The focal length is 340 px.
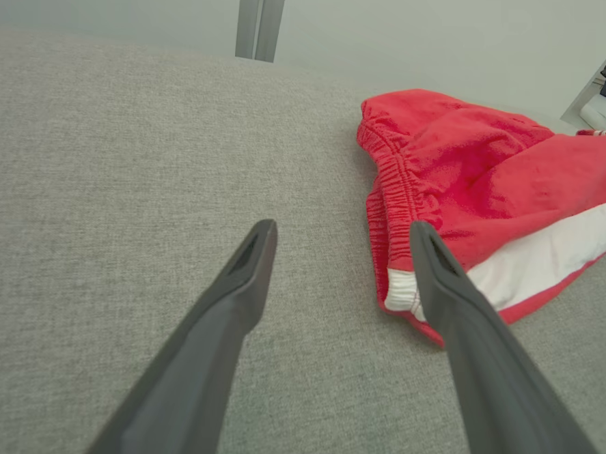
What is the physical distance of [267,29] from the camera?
62.1cm

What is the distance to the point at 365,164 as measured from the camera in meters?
0.254

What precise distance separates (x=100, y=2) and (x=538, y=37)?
944 mm

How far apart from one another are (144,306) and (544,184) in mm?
230

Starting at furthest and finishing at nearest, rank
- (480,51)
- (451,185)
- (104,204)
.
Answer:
(480,51), (451,185), (104,204)

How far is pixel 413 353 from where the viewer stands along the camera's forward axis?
0.540 ft

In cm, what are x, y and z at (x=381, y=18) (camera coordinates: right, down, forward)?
(15.9, -42.7, 64.7)

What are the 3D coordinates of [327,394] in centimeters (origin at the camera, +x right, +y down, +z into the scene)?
(1.1, 7.2, 14.5)

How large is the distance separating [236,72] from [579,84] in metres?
1.087

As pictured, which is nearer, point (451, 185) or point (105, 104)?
point (451, 185)

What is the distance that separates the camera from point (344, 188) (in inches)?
9.00

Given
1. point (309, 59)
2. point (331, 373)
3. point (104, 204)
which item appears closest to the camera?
point (331, 373)

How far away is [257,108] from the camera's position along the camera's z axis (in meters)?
0.275

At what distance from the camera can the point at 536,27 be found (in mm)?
729

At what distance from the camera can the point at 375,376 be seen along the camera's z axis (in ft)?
0.505

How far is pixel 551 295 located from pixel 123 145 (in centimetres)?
27.9

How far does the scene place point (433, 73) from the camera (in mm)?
765

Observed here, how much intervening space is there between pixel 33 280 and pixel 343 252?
0.144m

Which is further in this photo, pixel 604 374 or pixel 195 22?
pixel 195 22

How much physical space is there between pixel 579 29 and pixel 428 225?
3.520ft

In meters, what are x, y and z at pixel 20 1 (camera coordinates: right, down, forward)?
(-0.437, -0.349, 0.510)

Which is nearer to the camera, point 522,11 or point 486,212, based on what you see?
point 486,212

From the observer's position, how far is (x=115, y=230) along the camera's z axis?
0.557 ft
